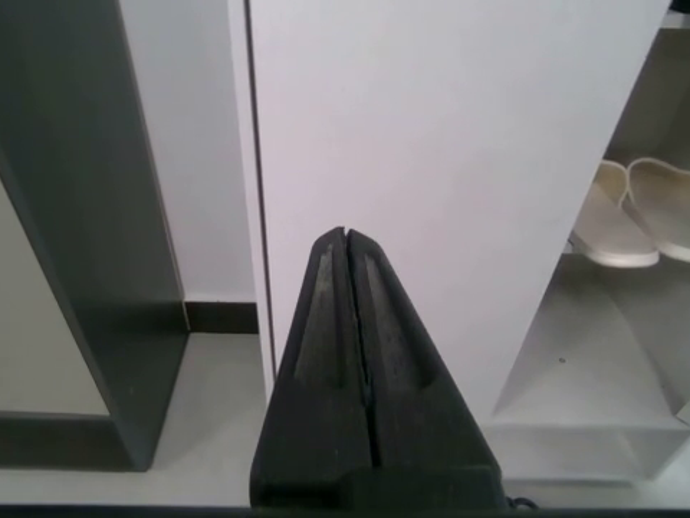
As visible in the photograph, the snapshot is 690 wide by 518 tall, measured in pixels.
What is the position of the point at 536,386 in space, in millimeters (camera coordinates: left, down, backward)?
(-221, 149, -579)

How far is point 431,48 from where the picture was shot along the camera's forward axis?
0.933 ft

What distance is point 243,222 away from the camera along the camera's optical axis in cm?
66.0

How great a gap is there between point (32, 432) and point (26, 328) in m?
0.25

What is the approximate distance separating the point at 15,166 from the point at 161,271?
0.32 metres

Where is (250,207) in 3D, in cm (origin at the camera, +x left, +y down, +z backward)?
(7.1, -3.7, -34.8)

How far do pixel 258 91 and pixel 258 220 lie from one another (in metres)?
0.10

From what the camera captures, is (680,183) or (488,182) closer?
(488,182)

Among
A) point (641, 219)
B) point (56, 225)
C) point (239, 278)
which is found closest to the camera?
point (56, 225)

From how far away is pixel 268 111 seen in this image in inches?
11.95

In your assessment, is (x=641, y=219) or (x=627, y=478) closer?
(x=641, y=219)

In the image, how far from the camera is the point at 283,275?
389mm

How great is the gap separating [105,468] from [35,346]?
23.8 cm

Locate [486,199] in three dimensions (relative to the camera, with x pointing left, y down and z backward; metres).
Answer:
(-0.099, -0.042, -0.352)

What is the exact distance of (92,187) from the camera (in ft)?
1.43

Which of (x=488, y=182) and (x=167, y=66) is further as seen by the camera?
(x=167, y=66)

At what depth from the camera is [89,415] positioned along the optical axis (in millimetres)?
506

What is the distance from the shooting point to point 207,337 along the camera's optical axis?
0.78 meters

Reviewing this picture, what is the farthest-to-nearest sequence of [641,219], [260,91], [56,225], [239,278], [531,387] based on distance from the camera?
[239,278]
[531,387]
[641,219]
[56,225]
[260,91]

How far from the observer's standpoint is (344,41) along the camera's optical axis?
10.99 inches

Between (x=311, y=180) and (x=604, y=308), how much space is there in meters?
0.51

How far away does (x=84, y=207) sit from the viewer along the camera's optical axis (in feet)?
1.38

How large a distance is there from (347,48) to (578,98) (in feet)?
0.48
